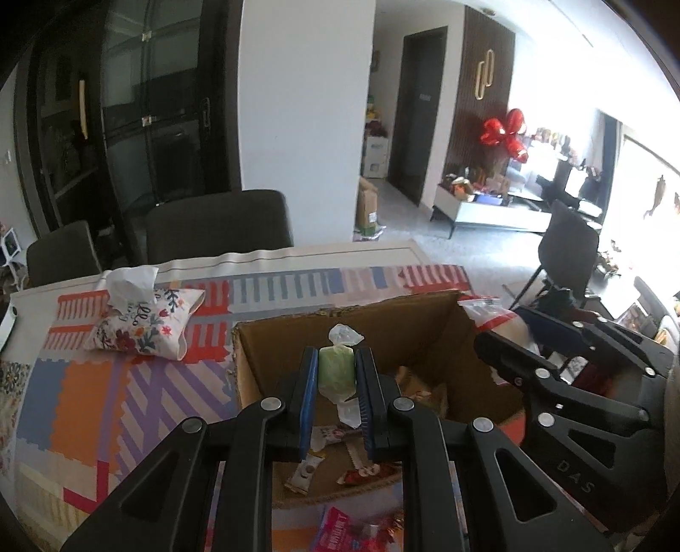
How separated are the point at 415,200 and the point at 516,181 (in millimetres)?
1268

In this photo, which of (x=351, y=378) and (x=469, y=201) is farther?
(x=469, y=201)

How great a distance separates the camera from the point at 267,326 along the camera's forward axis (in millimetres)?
211

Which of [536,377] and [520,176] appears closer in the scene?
[536,377]

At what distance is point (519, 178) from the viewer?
2273 millimetres

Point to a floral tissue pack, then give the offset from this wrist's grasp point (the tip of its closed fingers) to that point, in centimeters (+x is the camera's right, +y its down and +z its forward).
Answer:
[145, 327], offset (-27.6, 2.1, 17.0)

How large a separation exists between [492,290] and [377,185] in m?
2.053

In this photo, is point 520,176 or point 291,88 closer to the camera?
point 291,88

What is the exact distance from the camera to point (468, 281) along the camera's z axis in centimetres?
52.3

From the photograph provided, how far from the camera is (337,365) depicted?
11.8 cm

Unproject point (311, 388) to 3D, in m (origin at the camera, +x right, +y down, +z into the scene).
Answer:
(-0.009, 0.036, 0.090)

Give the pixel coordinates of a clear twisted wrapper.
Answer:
(337, 369)

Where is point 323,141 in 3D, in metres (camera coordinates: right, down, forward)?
(-0.063, -0.700, 1.104)

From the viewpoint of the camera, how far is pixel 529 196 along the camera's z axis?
7.966 feet

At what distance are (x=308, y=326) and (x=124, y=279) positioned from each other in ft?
1.008

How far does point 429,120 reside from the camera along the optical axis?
222.5 centimetres

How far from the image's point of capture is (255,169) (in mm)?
1110

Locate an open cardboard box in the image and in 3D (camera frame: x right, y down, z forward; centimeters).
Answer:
(425, 327), at (9.9, 4.3, 27.8)

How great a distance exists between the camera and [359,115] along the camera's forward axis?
41.35 inches

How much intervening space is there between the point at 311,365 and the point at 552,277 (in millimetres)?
1563
